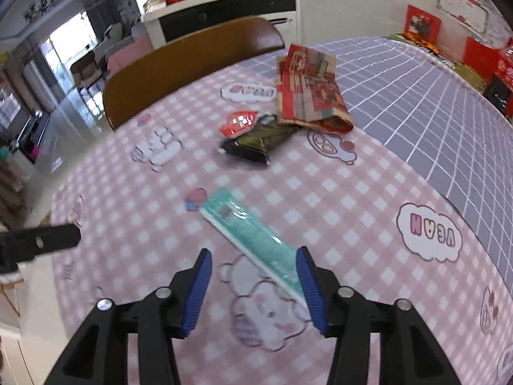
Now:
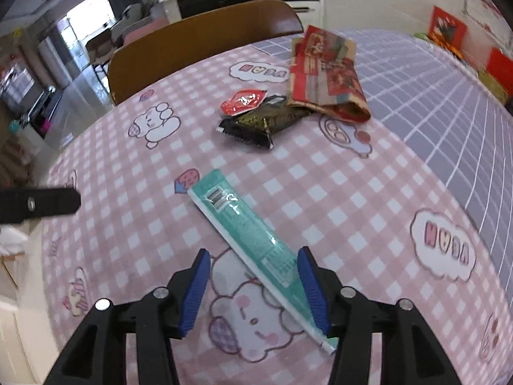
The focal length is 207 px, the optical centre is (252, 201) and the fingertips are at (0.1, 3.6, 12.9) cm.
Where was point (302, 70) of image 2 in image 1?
[288, 88]
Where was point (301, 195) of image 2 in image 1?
[299, 203]
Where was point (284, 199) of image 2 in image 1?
[284, 207]
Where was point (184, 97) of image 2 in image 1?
[181, 120]
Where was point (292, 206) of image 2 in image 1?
[292, 213]
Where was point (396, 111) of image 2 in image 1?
[377, 118]
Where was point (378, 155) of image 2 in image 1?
[362, 161]
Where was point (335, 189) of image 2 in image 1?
[327, 195]
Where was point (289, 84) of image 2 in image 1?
[278, 103]
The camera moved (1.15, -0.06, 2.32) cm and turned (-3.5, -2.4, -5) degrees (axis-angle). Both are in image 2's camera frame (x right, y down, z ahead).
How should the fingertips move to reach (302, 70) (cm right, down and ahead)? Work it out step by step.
Match in image 1: (288, 88)
Lens distortion: too large to triangulate
Depth by eye ≈ 21.5 cm
Right of the camera ≈ 6.2 cm
Down from the camera ≈ -16.4 cm
From the fingertips = (right, down, depth) - fingertips = (6.2, -16.4, 21.5) - (0.1, 3.6, 12.9) = (6.1, -20.0, 8.6) cm
Between the fingers? no
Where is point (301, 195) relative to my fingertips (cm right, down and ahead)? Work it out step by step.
Match in image 1: (299, 203)
Lens distortion: small
Corrected for the turn = (299, 203) rotated by (3.5, 2.4, 5) degrees = (308, 195)
Parallax in x = 308 - 301 = 7 px, too small to triangulate
Depth by eye ≈ 15.3 cm
Right of the camera = (x - centre x) * depth / focal length = (301 - 252) * 15.3 / 207 = 3.6 cm
Down from the camera = (y - centre y) * depth / focal length = (195 - 201) * 15.3 / 207 = -0.4 cm
From the fingertips = (right, down, depth) - fingertips = (3.6, -0.4, 15.3) - (0.1, 3.6, 12.9) = (3.5, -4.0, 2.4) cm
Between the fingers? no
